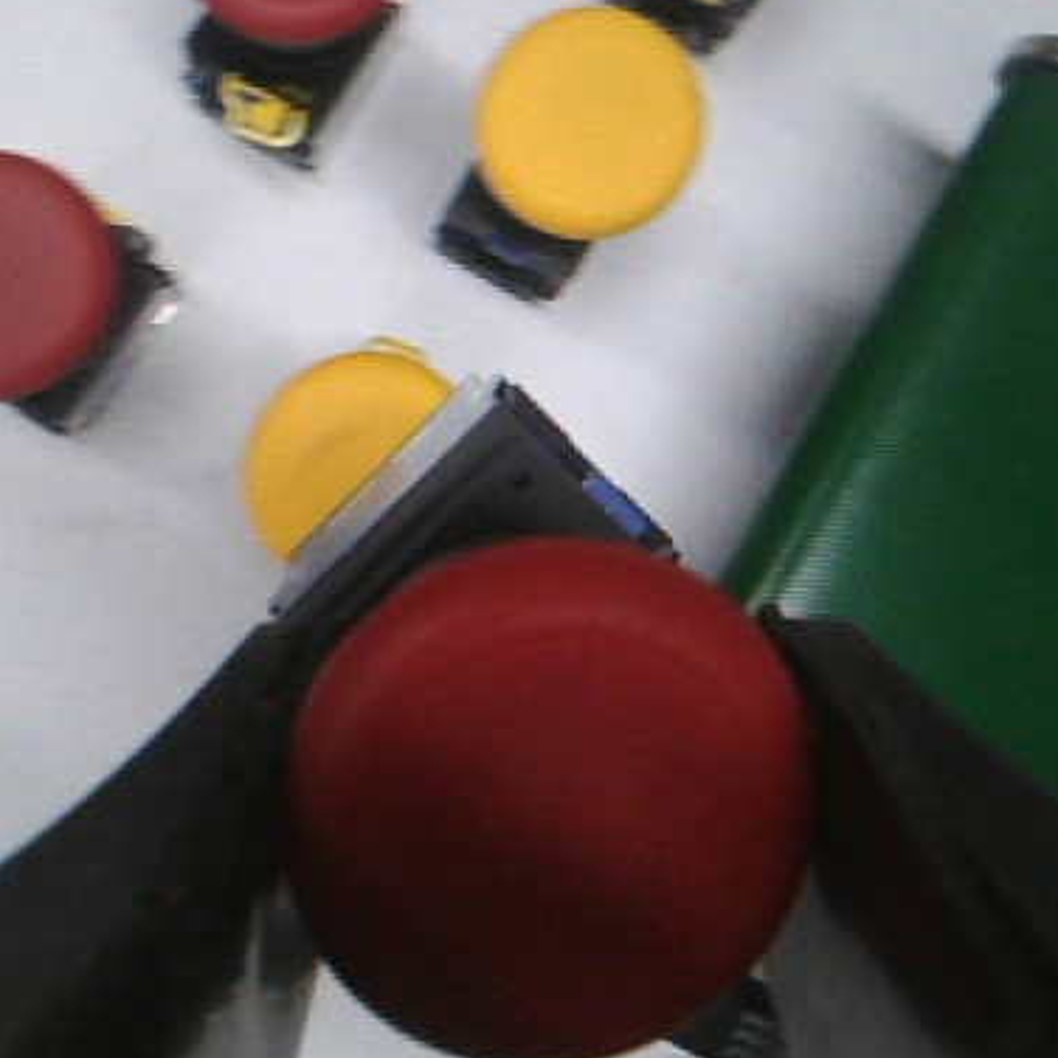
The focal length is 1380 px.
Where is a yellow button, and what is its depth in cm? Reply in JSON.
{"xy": [589, 119], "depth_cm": 22.1}
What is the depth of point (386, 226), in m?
0.291
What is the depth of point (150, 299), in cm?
25.8
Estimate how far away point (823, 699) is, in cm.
10.7
